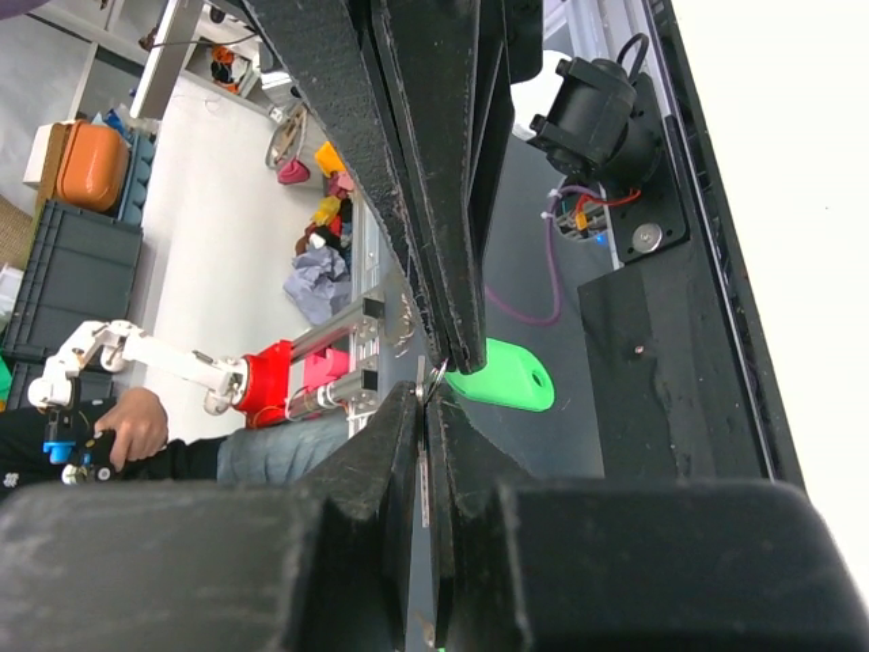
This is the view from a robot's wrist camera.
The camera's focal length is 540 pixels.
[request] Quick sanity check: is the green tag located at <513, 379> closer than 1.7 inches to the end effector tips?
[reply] Yes
